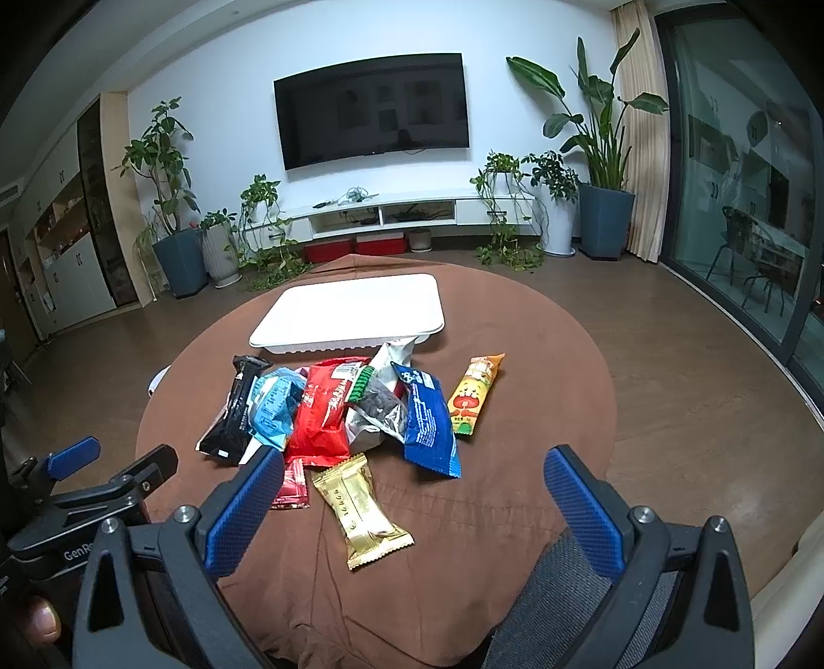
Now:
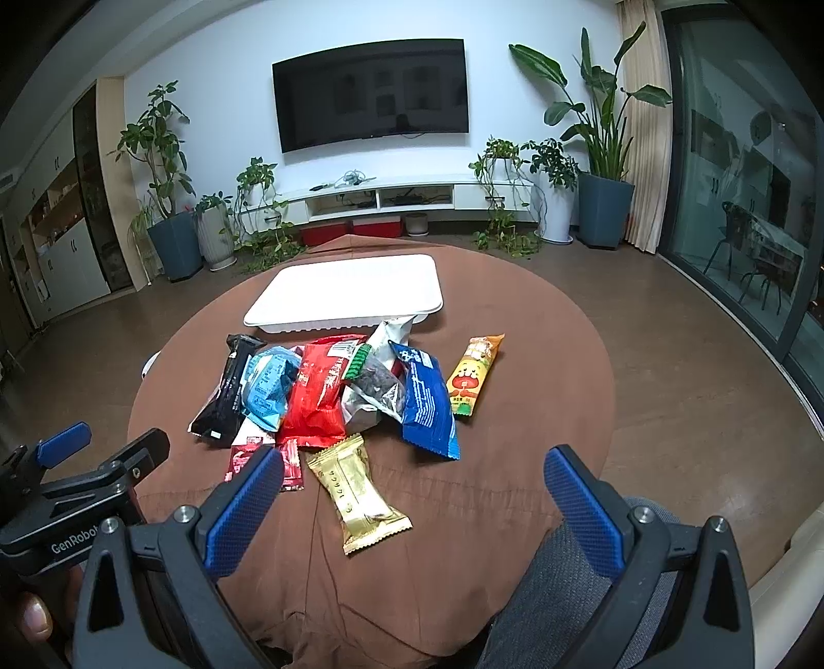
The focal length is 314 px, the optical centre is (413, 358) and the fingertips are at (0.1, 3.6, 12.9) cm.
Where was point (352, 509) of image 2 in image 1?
[356, 527]
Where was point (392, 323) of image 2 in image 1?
[394, 345]
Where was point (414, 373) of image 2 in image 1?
[416, 394]
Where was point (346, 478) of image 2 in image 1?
[350, 497]
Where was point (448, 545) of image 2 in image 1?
[449, 559]
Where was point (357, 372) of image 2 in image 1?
[360, 394]
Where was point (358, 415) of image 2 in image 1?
[362, 435]
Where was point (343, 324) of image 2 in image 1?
[347, 345]
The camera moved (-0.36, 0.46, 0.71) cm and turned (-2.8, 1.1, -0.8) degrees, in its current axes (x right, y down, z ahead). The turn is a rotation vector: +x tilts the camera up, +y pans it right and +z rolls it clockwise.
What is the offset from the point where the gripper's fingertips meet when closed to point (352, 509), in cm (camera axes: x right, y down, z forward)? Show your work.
Match in image 1: (356, 527)
Lens distortion: too large to triangulate
Estimated depth ≈ 18.0 cm
Right of the camera ≈ -3.9 cm
Down from the camera ≈ 9.6 cm
From the fingertips = (right, down, depth) - fingertips = (-3.9, 9.6, 18.0) - (0.1, 3.6, 12.9) = (-4.0, 6.0, 5.1) cm
Is that point where the fingertips would close? no
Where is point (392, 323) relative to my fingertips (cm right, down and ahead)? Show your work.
Match in image 1: (394, 345)
Lens distortion: small
Corrected for the turn = (394, 345) rotated by (2.8, -1.1, 0.8) degrees = (388, 329)
Parallax in y = 329 - 323 = 6 px, too small to triangulate
Estimated depth ≈ 28.3 cm
Right of the camera = (x - centre x) * depth / focal length = (392 - 413) * 28.3 / 314 = -1.9 cm
Down from the camera = (y - centre y) * depth / focal length = (323 - 358) * 28.3 / 314 = -3.2 cm
From the fingertips = (right, down, depth) - fingertips = (-1.9, -3.2, 28.3) - (0.1, 3.6, 12.9) = (-2.0, -6.8, 15.4) cm
Is that point where the fingertips would close? no
